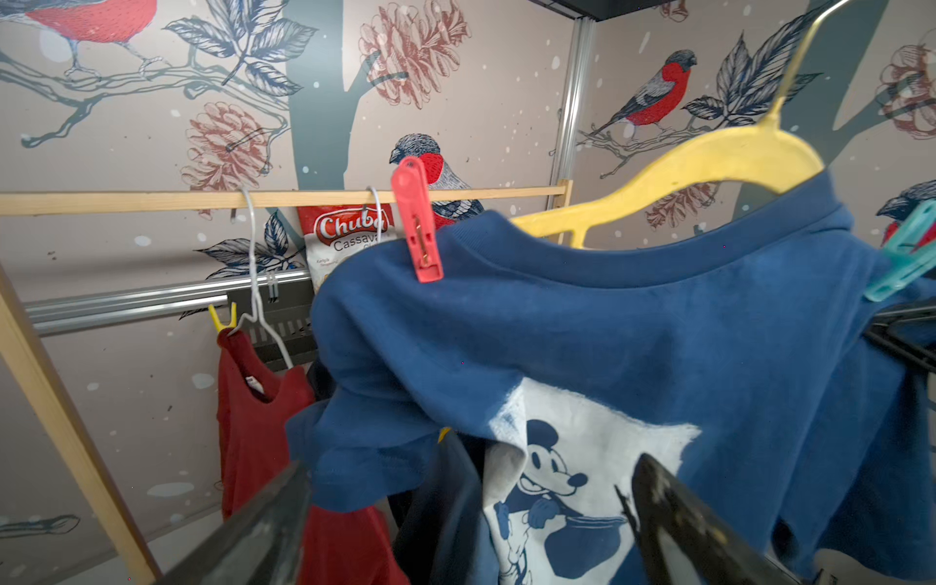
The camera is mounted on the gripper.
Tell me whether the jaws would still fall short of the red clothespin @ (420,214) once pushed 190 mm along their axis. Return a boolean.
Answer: False
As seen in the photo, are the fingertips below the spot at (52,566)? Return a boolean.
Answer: False
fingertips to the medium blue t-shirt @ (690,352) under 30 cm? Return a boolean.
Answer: True
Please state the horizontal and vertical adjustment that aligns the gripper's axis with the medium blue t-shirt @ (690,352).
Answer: 128 mm to the right; 28 mm down
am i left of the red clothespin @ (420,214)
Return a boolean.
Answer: False
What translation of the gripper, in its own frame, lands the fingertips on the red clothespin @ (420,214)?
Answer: 20 mm to the left; 48 mm up; 83 mm forward
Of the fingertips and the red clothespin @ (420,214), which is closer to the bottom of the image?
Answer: The fingertips
